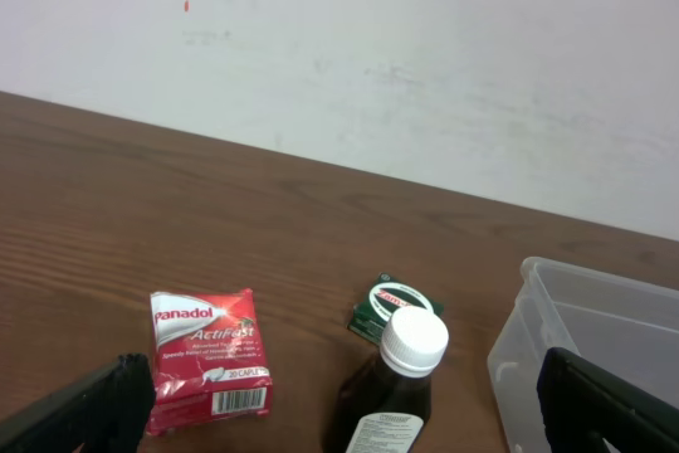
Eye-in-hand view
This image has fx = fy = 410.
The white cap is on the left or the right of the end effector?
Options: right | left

right

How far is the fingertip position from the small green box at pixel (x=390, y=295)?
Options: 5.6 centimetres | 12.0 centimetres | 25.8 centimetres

25.8 centimetres

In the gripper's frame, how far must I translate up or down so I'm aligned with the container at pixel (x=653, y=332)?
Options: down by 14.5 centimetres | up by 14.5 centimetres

down by 14.5 centimetres

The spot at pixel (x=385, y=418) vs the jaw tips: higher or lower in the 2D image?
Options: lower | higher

lower

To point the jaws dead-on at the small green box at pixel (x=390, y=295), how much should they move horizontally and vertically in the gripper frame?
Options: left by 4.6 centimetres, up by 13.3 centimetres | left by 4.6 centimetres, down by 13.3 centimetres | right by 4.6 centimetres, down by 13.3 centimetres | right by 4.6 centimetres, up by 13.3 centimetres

right by 4.6 centimetres, down by 13.3 centimetres

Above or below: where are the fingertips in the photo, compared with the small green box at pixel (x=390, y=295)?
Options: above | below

below

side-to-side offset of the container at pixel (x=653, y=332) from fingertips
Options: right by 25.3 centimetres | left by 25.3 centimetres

right by 25.3 centimetres

